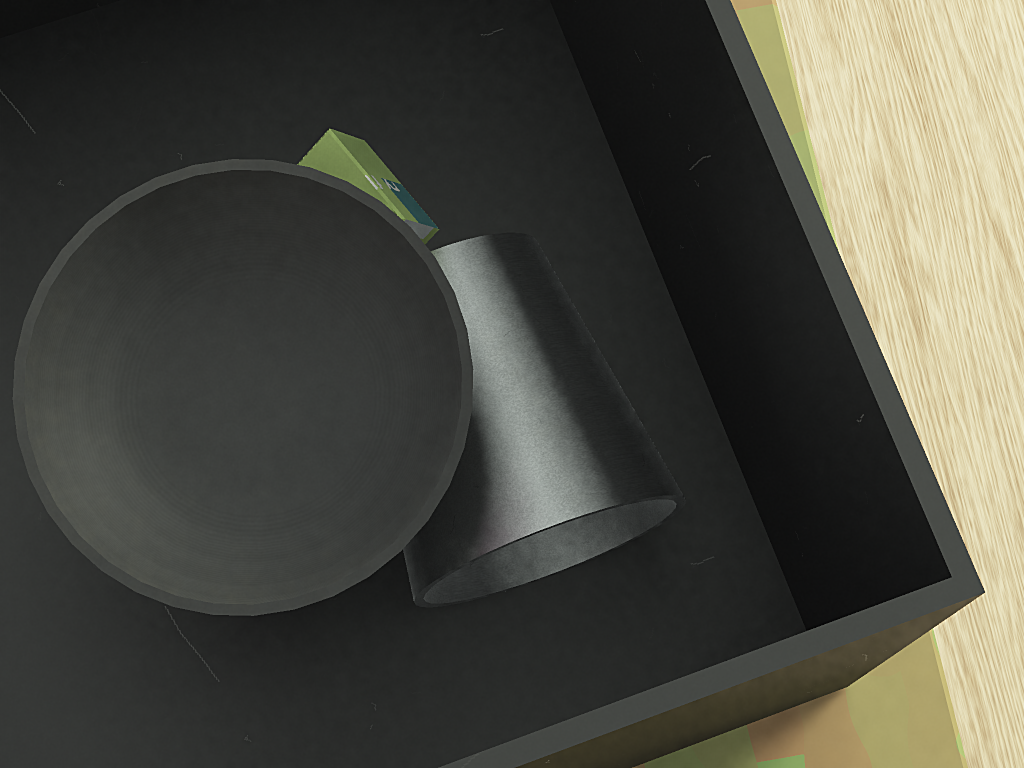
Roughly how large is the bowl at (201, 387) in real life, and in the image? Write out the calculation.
Physical size ≈ 12.3 cm
Edges: (13, 387), (472, 387)
Size in pixels = 472 − 13 = 459 px
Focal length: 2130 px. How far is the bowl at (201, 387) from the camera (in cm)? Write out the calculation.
Depth = focal length × physical size / size in pixels = 2130 × 12.3 / 459 = 57.1 cm
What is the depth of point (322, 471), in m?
0.59
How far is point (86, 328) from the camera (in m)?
0.59
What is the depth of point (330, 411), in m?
0.60
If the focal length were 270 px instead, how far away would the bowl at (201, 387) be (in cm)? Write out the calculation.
Depth = focal length × physical size / size in pixels = 270 × 12.3 / 459 = 7.2 cm
